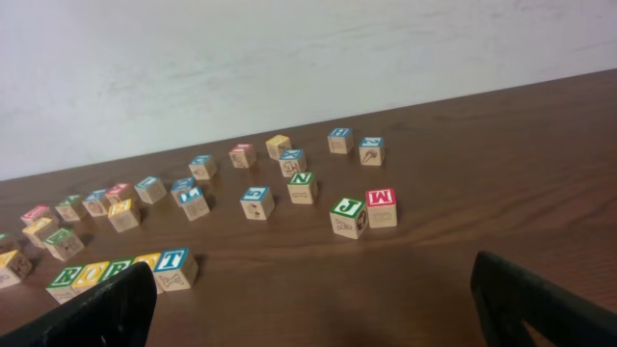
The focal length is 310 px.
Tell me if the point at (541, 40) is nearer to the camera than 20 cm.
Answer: nope
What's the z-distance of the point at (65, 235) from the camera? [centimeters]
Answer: 40.7 cm, roughly.
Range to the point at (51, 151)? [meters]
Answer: Around 0.680 m.
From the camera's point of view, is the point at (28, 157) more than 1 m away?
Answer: nope
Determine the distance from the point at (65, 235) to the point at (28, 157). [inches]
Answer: roughly 17.0 in
